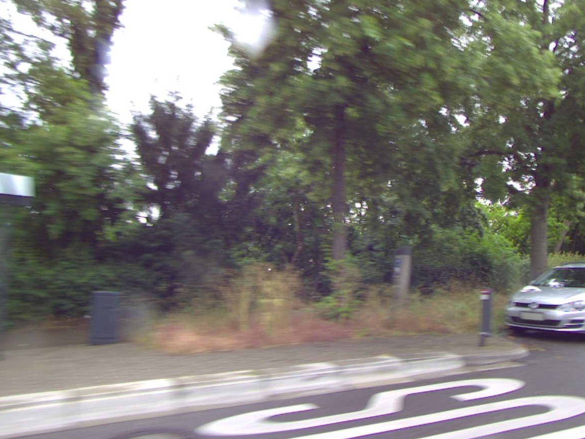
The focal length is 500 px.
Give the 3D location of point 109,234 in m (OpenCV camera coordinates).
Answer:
(-4.65, 0.37, 12.50)

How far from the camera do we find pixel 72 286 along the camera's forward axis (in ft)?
33.1

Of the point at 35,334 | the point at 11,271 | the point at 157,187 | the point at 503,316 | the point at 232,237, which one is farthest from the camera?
the point at 232,237

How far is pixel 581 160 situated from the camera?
539 inches

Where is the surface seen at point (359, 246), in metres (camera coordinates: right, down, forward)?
(2.24, 0.89, 16.81)

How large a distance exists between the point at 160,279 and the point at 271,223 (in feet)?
25.9

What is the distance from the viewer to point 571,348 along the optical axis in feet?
26.5

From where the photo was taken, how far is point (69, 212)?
11.2 metres

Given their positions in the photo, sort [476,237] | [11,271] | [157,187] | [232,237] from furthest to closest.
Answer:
[476,237]
[232,237]
[157,187]
[11,271]

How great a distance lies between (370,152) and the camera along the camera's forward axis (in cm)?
1230

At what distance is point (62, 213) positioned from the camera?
10.8 m

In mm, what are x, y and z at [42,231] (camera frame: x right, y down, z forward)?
(-5658, 252, 11094)

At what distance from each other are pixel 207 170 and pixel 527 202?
8295 mm

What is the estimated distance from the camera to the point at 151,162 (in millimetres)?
11383

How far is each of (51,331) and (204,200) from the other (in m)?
4.79

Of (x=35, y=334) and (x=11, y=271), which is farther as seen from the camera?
(x=11, y=271)

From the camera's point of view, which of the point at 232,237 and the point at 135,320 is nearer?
the point at 135,320

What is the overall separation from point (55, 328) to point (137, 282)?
1.93 m

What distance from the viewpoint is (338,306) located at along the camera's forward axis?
361 inches

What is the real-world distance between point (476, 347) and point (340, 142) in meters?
4.63

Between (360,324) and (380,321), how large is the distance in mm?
733

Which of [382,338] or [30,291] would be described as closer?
[382,338]

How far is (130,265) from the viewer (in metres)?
10.7
